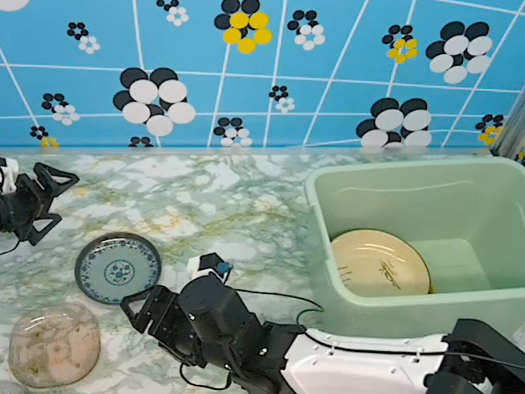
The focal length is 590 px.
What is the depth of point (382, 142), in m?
1.257
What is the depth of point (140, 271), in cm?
104.1
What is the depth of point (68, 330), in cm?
97.4
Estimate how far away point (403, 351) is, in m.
0.543
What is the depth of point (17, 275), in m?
1.045
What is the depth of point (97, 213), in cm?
113.5
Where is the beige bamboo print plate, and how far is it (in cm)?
(370, 261), 101.3 cm
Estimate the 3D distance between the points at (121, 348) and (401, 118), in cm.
72.7
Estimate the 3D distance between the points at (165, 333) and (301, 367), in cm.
21.1
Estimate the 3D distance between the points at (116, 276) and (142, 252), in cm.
6.6
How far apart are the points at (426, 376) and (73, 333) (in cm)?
60.8
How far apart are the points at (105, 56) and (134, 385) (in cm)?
58.8
